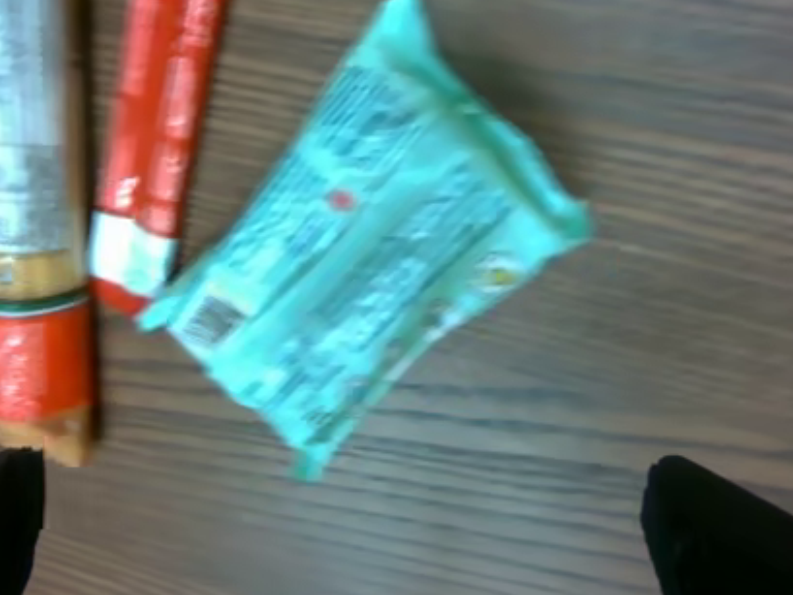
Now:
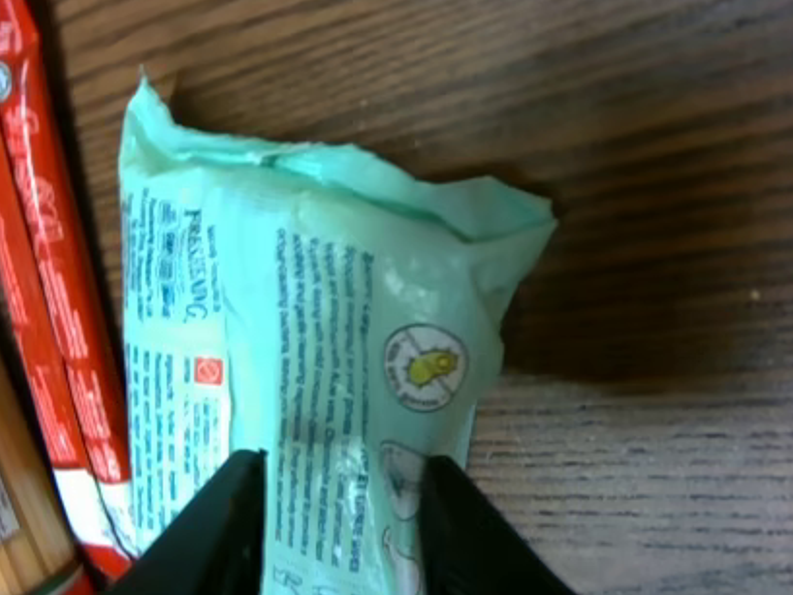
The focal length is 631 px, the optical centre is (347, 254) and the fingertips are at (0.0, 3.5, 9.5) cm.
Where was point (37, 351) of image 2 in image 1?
[138, 120]
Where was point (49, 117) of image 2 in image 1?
out of view
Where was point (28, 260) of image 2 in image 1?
[161, 50]
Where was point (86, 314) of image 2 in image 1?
[195, 109]
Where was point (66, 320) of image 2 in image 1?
[181, 108]
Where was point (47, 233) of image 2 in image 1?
[197, 39]
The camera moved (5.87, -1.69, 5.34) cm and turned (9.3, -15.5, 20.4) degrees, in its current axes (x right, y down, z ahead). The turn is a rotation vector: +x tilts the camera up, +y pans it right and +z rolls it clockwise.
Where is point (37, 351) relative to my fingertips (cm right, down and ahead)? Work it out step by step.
Match in image 1: (138, 120)
Lens distortion: small
Without the rotation = (138, 120) rotated by (-9.3, 15.5, -20.4) degrees = (301, 274)
Shift in x = 301 - 37 = 264 px
Pixels from centre = 301 - 347 = -46 px
Depth = (focal length * move right - pixels from centre * move ahead) / shift = (631 * 5.87 - (-46) * 5.34) / 264 = (3703.97 - (-245.64)) / 264 = 3949.61 / 264 = 15.0 cm
Right of the camera = (x - centre x) * depth / focal length = (37 - 347) * 15.0 / 631 = -7.4 cm
Down from the camera = (y - centre y) * depth / focal length = (351 - 254) * 15.0 / 631 = 2.3 cm
Offset = (right, down, depth) - fingertips = (-7.4, 2.3, 15.0) - (0.0, 3.5, 9.5) = (-7.4, -1.2, 5.5) cm
If I closed now, would that point be between the fingertips? no
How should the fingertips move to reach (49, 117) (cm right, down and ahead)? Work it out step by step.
Match in image 1: out of view, so can't triangulate
Depth ≈ 13.5 cm
Right of the camera = (x - centre x) * depth / focal length = (49 - 347) * 13.5 / 631 = -6.4 cm
Down from the camera = (y - centre y) * depth / focal length = (117 - 254) * 13.5 / 631 = -2.9 cm
Offset = (right, down, depth) - fingertips = (-6.4, -2.9, 13.5) - (0.0, 3.5, 9.5) = (-6.4, -6.4, 4.0) cm
If I closed now, would that point be between the fingertips? no
